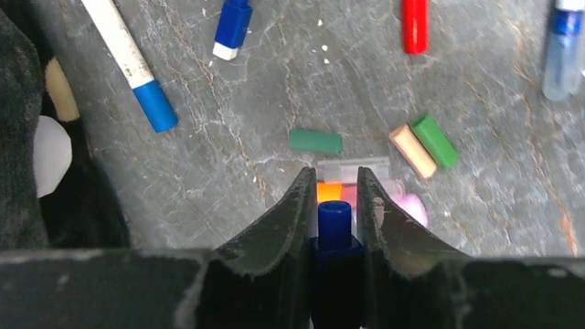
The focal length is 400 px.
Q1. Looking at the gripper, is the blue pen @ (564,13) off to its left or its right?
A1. Right

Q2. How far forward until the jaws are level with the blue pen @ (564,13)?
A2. 6.8 centimeters

